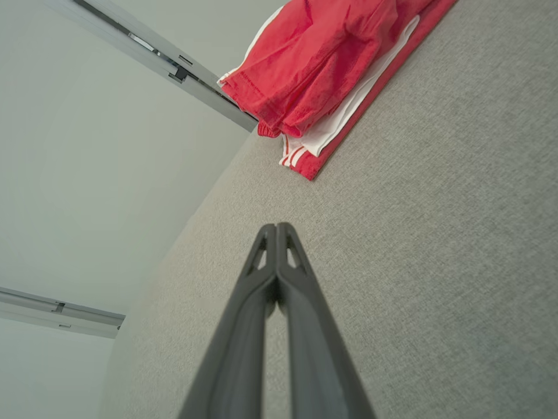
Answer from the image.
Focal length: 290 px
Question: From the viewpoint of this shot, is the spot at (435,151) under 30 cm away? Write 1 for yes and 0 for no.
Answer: 1

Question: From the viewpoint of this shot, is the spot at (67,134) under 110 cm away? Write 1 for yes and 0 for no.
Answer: 1

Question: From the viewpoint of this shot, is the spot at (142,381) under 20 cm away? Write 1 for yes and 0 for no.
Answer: 0

